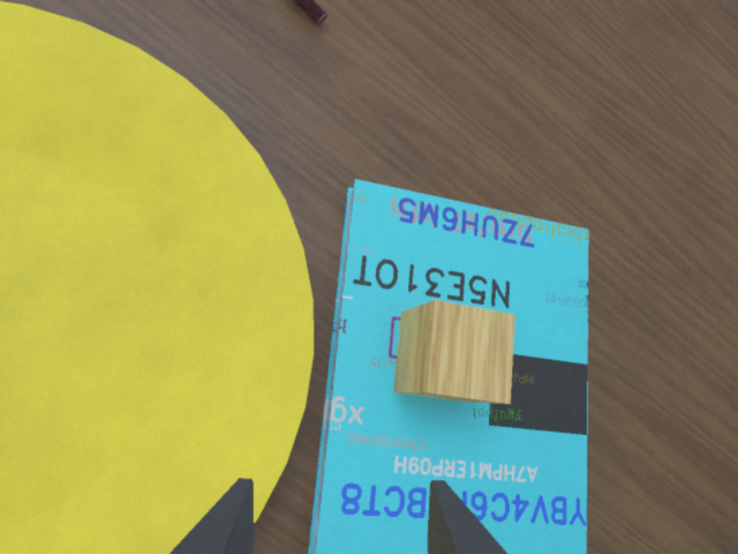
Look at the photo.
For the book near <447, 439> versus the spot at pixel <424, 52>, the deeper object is the spot at pixel <424, 52>.
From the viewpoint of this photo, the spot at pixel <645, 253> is 332 mm away.
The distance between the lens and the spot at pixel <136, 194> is 242 mm.
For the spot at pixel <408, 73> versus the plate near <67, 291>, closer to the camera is the plate near <67, 291>.
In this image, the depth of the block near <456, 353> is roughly 227 mm.
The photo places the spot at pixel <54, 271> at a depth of 228 mm.
